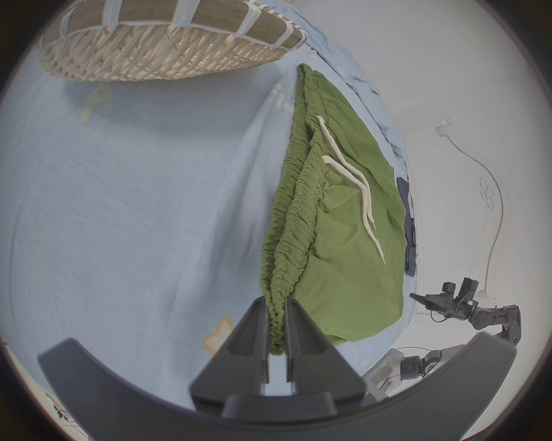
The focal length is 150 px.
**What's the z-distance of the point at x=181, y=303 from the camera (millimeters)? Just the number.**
73

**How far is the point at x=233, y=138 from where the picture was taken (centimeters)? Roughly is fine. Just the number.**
11

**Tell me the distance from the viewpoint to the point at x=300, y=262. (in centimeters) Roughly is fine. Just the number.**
10

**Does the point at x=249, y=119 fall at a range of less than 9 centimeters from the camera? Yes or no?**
no

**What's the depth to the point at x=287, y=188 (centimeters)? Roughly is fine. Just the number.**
12

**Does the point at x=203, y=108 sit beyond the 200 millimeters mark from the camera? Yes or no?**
no

